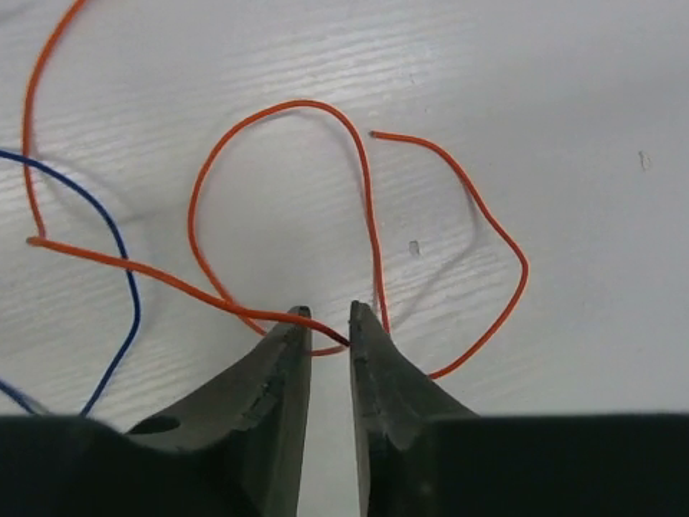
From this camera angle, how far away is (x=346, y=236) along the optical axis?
7.47 inches

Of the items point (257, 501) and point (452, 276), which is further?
point (452, 276)

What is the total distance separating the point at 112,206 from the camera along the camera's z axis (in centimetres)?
17.3

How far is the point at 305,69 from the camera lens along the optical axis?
0.582 ft

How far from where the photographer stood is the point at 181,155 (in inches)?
6.86

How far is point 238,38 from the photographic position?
0.172 m

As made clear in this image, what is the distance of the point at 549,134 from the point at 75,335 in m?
0.172

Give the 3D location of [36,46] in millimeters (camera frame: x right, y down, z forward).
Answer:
(-88, -61, 161)

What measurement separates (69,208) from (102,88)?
0.122 feet

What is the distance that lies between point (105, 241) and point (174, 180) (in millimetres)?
28

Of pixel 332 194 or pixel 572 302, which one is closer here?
pixel 332 194

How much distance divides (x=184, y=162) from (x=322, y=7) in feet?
0.212

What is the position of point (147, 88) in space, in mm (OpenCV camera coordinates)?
(-59, -51, 169)

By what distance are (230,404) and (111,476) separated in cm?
4.7

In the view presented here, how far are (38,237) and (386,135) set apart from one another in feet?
0.369

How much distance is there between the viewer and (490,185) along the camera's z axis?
197mm

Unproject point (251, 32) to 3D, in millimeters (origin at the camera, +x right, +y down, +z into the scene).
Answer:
(-28, -69, 172)

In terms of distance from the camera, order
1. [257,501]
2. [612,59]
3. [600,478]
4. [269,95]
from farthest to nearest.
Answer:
[612,59] > [269,95] > [257,501] > [600,478]

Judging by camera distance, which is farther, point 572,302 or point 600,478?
point 572,302

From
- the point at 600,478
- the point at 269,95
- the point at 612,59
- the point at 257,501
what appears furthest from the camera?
the point at 612,59

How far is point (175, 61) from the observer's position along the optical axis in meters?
0.169

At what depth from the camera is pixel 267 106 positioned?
17.7cm

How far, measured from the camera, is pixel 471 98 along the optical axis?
19.0cm
